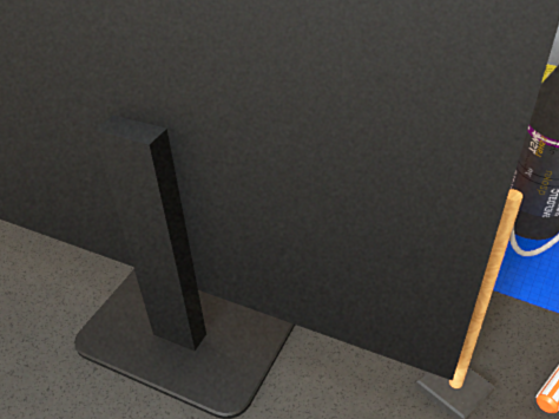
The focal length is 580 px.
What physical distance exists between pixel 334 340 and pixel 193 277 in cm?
17.8

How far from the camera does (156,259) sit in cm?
54.3

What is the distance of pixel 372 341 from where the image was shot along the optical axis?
0.52m

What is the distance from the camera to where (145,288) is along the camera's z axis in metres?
0.59

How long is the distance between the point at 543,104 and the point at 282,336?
1.269ft

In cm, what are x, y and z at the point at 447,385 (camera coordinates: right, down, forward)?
(16.7, 17.6, 57.5)

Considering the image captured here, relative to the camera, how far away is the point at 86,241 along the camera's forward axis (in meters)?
0.63

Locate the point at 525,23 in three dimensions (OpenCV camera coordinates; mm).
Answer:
(126, -96, 302)

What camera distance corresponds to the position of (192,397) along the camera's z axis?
0.58 metres

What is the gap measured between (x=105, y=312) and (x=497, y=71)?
1.682ft

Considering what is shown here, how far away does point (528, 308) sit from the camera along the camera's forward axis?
2.184 feet

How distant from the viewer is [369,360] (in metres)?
0.62

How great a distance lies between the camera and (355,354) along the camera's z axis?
625 mm

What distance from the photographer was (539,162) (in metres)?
0.68

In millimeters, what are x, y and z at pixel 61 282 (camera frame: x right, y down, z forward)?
(-275, 93, 720)
